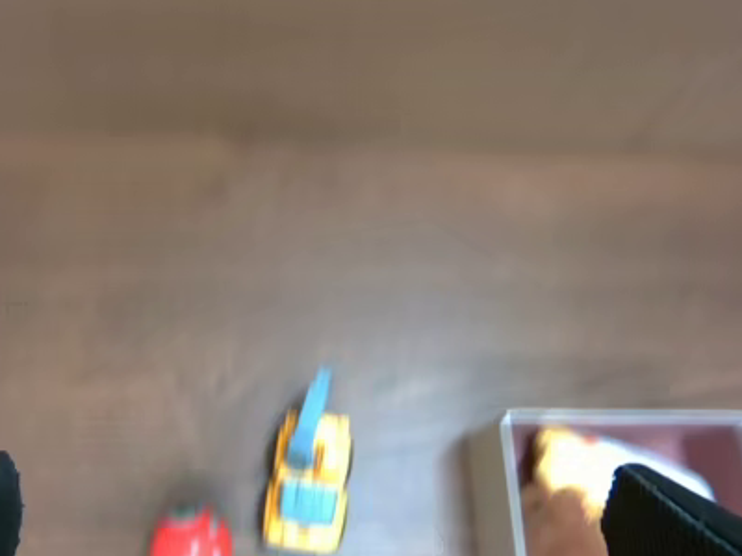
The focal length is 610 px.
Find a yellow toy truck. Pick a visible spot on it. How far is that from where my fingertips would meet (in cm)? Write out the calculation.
Where the fingertips would meet: at (310, 483), depth ~ 9.5 cm
Yellow toy truck: at (310, 466), depth ~ 42.3 cm
Ahead = object depth - fingertip depth = 42.3 - 9.5 = 32.8 cm
Right of the fingertips ~ -0.3 cm
Down from the fingertips ~ 10.4 cm
Total distance = sqrt(ahead**2 + right**2 + down**2) = sqrt(32.8**2 + (-0.3)**2 + 10.4**2) = 34.4 cm
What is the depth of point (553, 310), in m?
0.56
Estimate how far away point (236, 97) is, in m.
0.57
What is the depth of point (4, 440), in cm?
47.8
